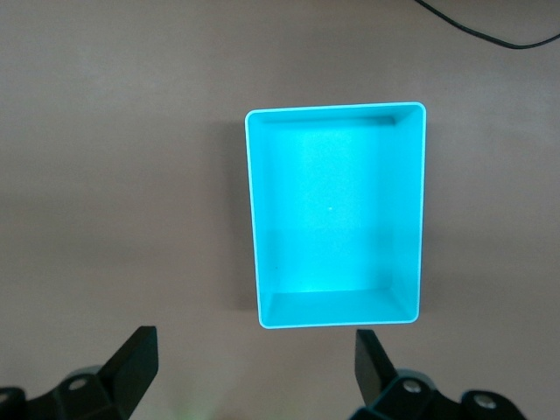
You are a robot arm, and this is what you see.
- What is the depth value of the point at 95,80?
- It's 21.4 inches away.
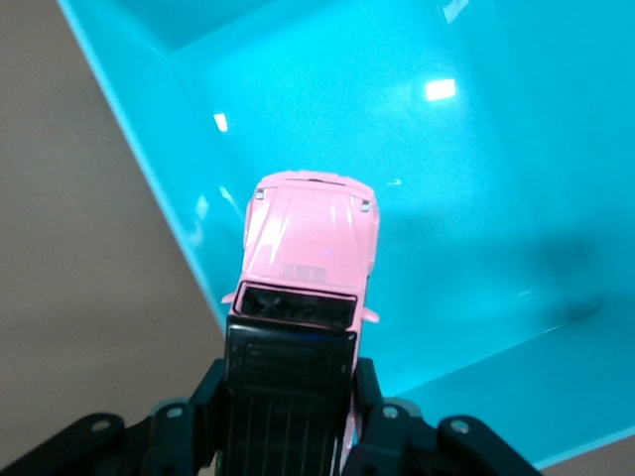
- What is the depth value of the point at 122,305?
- It's 11.8 inches away.
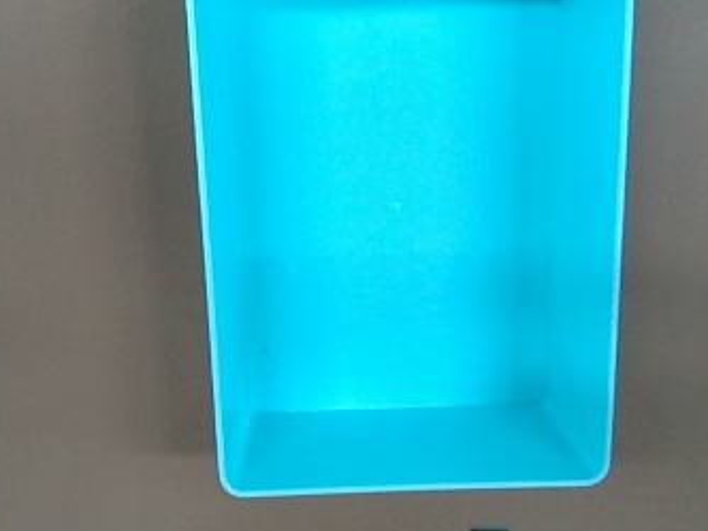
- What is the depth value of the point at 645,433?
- It's 24.9 inches away.
